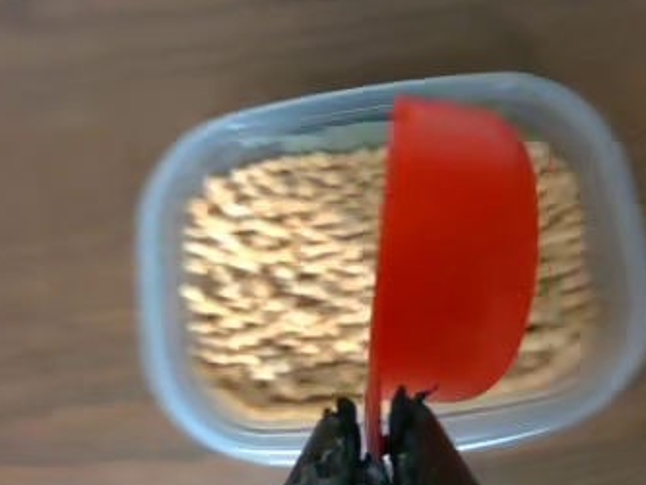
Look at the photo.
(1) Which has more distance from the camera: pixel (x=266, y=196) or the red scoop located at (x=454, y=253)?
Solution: pixel (x=266, y=196)
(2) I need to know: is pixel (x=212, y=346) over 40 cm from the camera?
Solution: No
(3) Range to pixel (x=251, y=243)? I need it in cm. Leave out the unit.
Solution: 22.5
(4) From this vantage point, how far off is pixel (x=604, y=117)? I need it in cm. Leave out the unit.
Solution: 27.6
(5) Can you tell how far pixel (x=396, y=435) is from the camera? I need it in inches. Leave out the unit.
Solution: 3.2
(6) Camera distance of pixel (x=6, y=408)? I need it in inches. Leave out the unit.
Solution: 11.1
